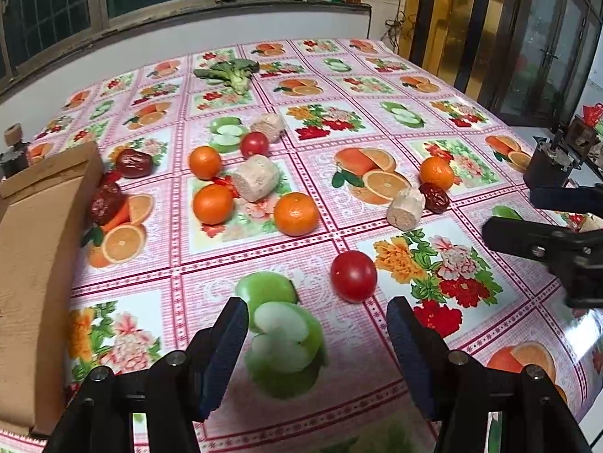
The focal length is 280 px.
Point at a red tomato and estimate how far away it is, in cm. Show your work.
Pixel: (354, 276)
Endpoints: (353, 250), (353, 303)
Span in the image = 303 - 250 = 53 px
Physical span ≈ 3.3 cm
Depth = focal length · physical span / span in the image = 280 · 3.3 / 53 = 17.4 cm
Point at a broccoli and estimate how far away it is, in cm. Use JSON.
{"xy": [233, 72], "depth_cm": 40.8}
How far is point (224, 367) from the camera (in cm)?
8.2
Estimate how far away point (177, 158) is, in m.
0.279
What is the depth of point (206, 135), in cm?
30.9
